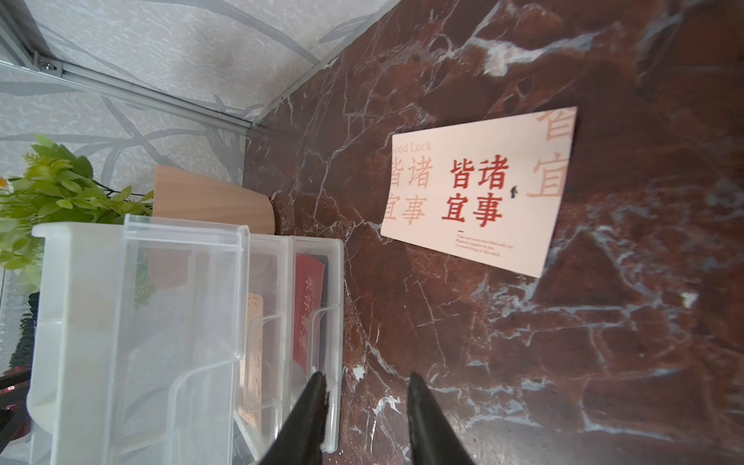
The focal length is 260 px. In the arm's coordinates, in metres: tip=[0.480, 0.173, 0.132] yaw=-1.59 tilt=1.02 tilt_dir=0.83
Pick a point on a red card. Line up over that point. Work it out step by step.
Red card: pixel (303, 288)
Spot straight below the gripper: (509, 335)
Error right in the image ≈ -0.204 m
Error up in the image ≈ 0.021 m
Image right, in the arm's axes = (cos(yaw), sin(yaw)) = (cos(-1.59), sin(-1.59)) = (-0.019, -1.000)
Image up, in the arm's axes = (-sin(yaw), cos(yaw)) = (1.000, -0.019)
Move = error right × image right + error up × image up = -0.204 × (-0.019, -1.000) + 0.021 × (1.000, -0.019) = (0.025, 0.204) m
New position = tip + move = (0.480, 0.173) + (0.025, 0.204) = (0.505, 0.377) m
Length of the move = √(0.025² + 0.204²) = 0.206 m
Lined up already (within 0.02 m)? 0.206 ≥ 0.02, so no
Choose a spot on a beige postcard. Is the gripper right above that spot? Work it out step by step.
Beige postcard: pixel (479, 176)
Spot straight below the gripper: (509, 335)
Error right in the image ≈ -0.013 m
Error up in the image ≈ 0.103 m
Image right, in the arm's axes = (cos(yaw), sin(yaw)) = (cos(-1.59), sin(-1.59)) = (-0.019, -1.000)
Image up, in the arm's axes = (-sin(yaw), cos(yaw)) = (1.000, -0.019)
Move = error right × image right + error up × image up = -0.013 × (-0.019, -1.000) + 0.103 × (1.000, -0.019) = (0.103, 0.011) m
New position = tip + move = (0.480, 0.173) + (0.103, 0.011) = (0.583, 0.184) m
Length of the move = √(0.103² + 0.011²) = 0.104 m
Lined up (within 0.02 m)? 0.104 ≥ 0.02, so no
